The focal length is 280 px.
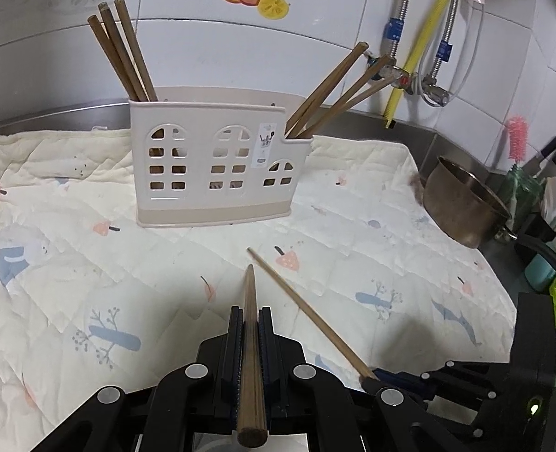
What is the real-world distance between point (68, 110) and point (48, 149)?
5.4 centimetres

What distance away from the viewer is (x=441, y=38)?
39.4cm

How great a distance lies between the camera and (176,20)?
269mm

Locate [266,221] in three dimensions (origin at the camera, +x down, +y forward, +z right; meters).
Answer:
(-0.005, 0.346, -0.014)

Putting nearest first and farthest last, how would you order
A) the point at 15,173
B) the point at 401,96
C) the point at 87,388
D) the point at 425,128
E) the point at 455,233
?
the point at 87,388
the point at 15,173
the point at 455,233
the point at 401,96
the point at 425,128

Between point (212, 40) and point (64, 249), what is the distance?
1.015 feet

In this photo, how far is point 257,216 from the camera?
34.2cm

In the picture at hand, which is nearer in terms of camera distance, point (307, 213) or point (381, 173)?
point (307, 213)

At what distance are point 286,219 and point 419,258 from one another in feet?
0.638

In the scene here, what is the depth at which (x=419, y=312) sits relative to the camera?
282 mm

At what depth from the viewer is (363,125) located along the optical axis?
48.0cm

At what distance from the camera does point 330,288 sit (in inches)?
11.21

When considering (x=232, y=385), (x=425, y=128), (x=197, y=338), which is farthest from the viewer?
(x=425, y=128)

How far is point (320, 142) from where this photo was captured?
452mm

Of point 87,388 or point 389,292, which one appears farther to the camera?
point 389,292

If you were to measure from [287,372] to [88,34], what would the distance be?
15.22 inches

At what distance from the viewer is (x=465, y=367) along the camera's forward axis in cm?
18.0

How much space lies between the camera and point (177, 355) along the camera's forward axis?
192 millimetres

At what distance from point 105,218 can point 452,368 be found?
37.9 cm

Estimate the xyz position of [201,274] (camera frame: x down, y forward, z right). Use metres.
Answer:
(0.046, 0.262, -0.073)

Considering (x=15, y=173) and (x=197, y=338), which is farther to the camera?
(x=15, y=173)

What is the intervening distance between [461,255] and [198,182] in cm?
41.4

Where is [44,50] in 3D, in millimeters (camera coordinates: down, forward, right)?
(-222, 203, -272)
